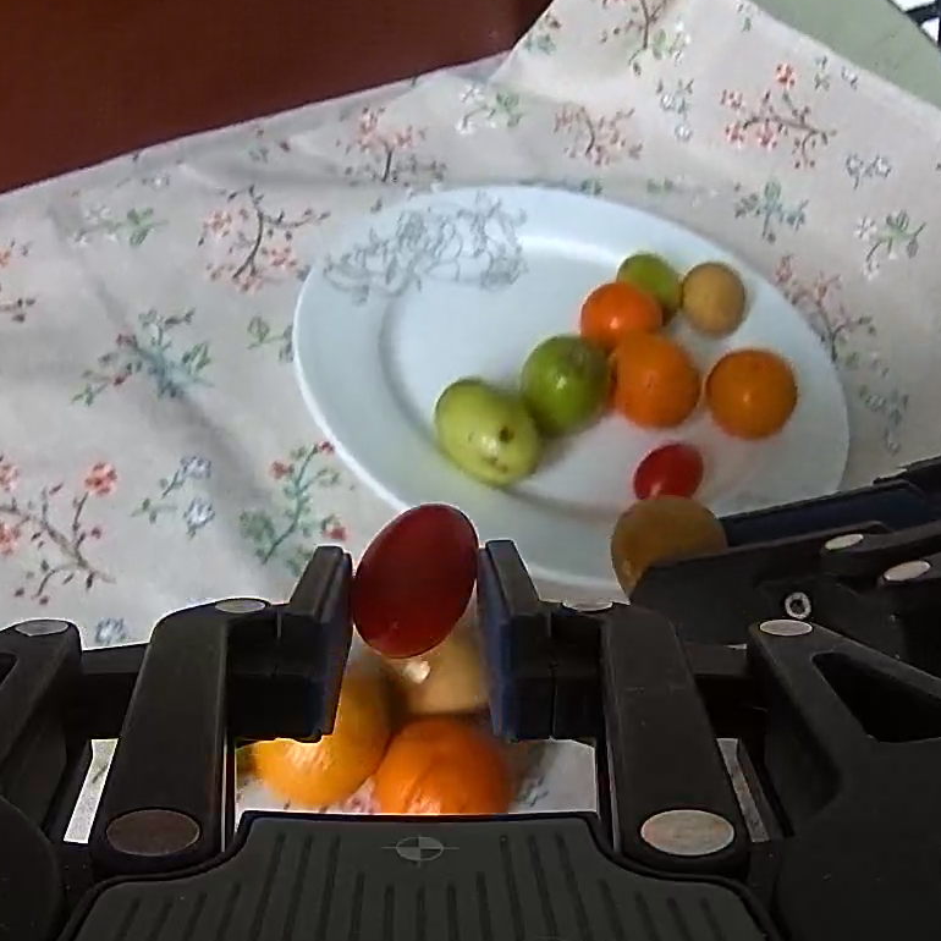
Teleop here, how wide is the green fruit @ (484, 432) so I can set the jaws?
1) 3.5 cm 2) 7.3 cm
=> 1) 3.5 cm
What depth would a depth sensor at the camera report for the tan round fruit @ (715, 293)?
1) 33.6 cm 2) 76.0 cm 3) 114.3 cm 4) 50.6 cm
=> 1) 33.6 cm
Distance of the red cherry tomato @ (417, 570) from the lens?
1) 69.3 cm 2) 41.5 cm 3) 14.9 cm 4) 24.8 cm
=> 3) 14.9 cm
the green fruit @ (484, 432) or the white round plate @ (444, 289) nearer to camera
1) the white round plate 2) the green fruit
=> 2) the green fruit
